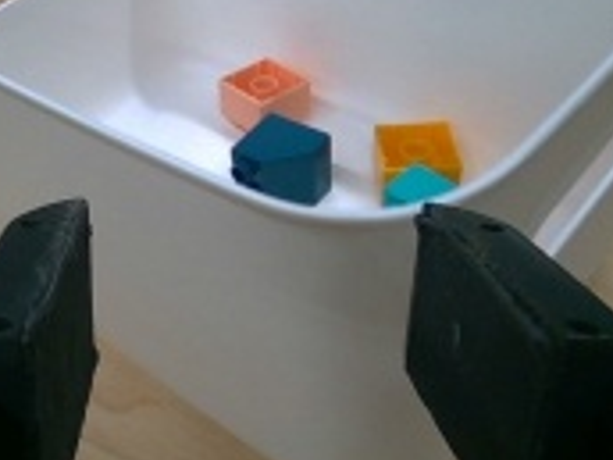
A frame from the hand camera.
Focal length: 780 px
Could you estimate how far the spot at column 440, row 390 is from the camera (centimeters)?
About 9.9 centimeters.
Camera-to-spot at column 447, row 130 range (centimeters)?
About 34.0 centimeters.
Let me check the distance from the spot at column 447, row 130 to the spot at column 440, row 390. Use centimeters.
About 25.3 centimeters.
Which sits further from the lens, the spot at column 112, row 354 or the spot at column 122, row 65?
The spot at column 122, row 65.
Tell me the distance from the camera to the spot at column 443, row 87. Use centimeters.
About 34.1 centimeters.
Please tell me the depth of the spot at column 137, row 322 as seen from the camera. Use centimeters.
About 25.1 centimeters.
